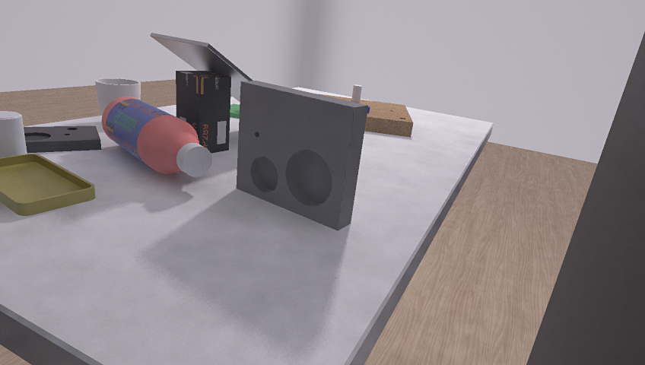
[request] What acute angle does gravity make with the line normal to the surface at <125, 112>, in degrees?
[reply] around 42°
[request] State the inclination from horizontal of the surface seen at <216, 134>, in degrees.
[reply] around 90°
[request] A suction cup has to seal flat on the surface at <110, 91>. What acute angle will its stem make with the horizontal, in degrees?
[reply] around 3°
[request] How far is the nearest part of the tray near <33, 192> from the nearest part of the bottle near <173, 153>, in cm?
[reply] around 6 centimeters
